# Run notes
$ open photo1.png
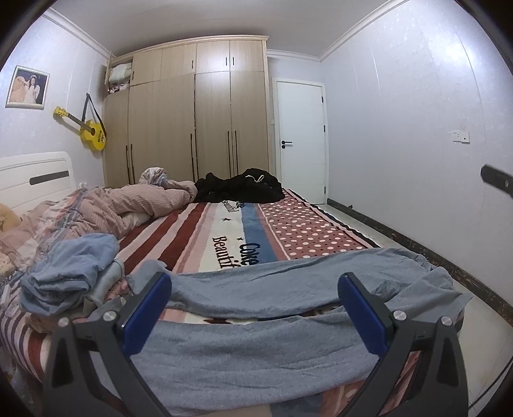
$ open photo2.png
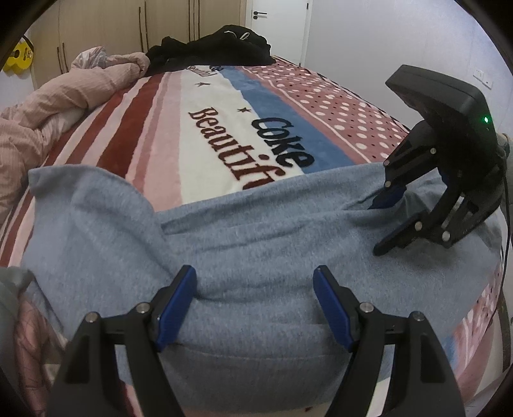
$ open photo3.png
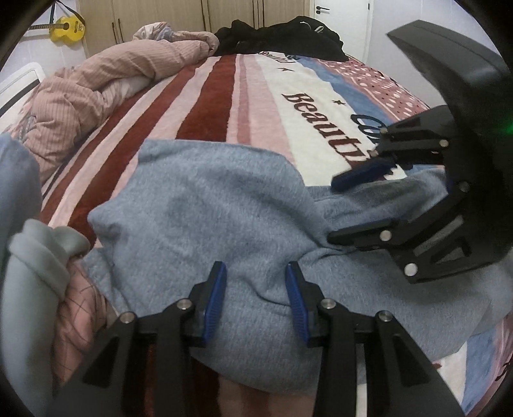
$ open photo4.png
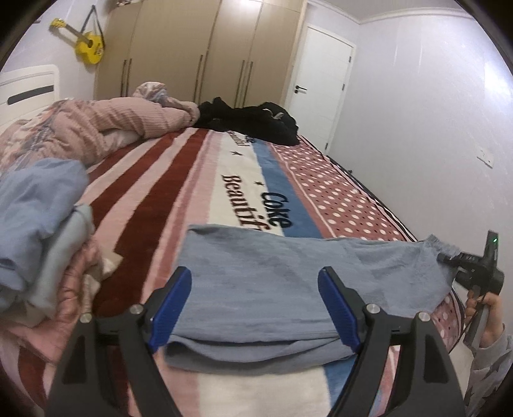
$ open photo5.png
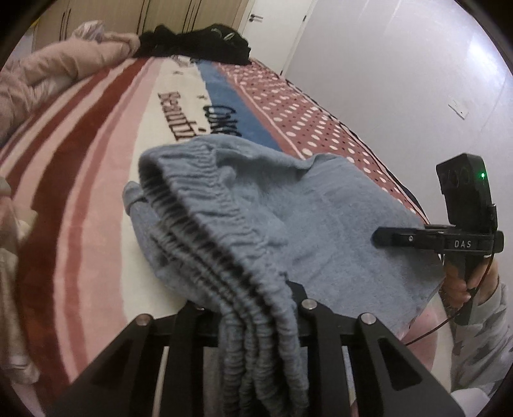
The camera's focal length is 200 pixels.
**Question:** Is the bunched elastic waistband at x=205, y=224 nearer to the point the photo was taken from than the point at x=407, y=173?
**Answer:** Yes.

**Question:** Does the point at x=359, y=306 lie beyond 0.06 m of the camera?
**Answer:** Yes.

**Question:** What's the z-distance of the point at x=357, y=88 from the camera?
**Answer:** 1.43 m.

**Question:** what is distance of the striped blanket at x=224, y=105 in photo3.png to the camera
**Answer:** 0.29 m.

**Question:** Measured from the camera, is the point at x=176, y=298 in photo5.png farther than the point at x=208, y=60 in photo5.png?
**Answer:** No.

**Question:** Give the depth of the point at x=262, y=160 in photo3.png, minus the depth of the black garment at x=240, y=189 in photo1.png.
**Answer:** -1.07 m.

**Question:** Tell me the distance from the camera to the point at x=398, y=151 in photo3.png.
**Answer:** 0.11 m.

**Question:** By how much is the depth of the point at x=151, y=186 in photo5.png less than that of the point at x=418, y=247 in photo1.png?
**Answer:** 1.22 m.

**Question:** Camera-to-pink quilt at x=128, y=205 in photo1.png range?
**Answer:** 0.82 m.

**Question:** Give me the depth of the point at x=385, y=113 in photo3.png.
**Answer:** 0.27 m.

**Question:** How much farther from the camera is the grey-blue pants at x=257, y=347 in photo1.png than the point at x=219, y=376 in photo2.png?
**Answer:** 0.17 m.

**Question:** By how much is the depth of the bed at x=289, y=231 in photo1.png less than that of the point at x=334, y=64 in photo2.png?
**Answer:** 0.94 m.

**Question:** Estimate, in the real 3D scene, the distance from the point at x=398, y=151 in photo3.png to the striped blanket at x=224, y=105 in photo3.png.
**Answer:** 0.27 m.

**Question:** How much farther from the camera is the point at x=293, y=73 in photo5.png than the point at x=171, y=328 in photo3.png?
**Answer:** 2.11 m.

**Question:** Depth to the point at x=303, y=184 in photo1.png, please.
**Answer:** 3.00 m.

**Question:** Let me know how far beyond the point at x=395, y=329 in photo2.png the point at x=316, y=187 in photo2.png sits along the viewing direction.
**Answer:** 0.14 m.

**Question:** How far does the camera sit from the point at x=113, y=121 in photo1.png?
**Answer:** 1.76 m.

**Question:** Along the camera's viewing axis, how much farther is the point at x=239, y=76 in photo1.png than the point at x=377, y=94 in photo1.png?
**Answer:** 0.37 m.

